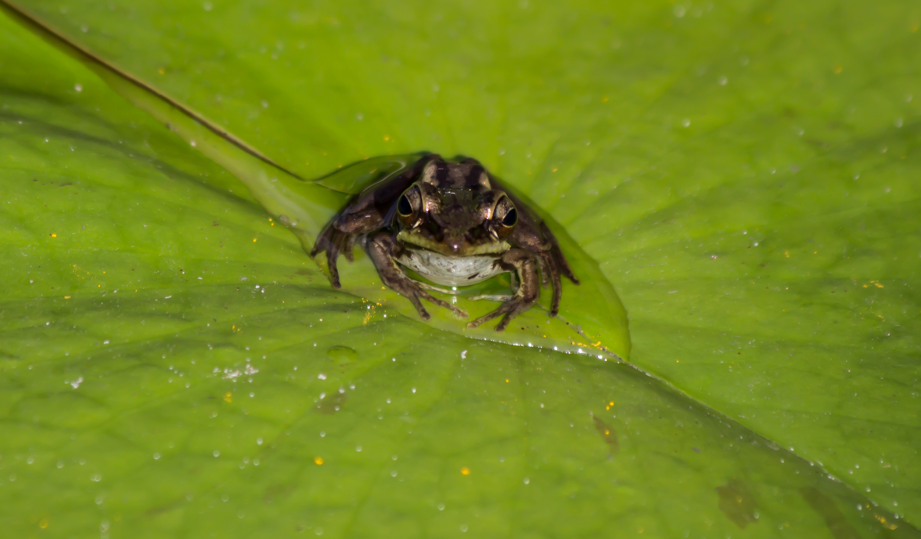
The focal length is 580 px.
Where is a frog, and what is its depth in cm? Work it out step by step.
Pixel: (448, 237)
Opposite edges: (336, 213), (577, 279)
Size in the image = √((577 - 336)² + (279 - 213)²) = 250 px
Real size ≈ 3.7 cm
Depth = focal length · real size / size in the image = 580 · 3.7 / 250 = 8.6 cm
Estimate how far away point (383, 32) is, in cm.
7.0
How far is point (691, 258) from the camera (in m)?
0.07
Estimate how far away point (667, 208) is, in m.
0.07
